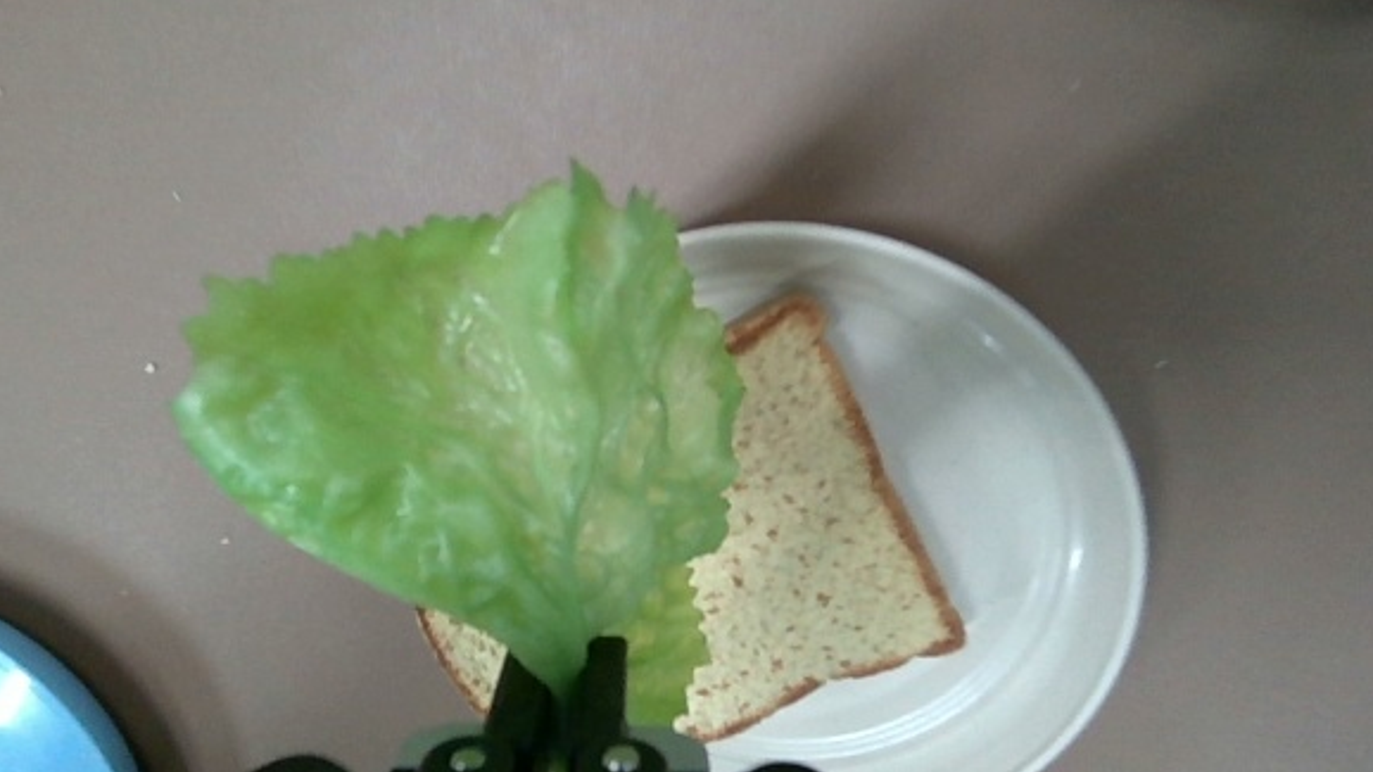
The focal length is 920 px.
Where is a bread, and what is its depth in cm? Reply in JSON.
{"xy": [820, 590], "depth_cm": 26.3}
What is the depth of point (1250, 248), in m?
0.237
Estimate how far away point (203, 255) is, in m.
0.296
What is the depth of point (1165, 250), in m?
0.241
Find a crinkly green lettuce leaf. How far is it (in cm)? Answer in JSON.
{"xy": [481, 407], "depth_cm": 14.4}
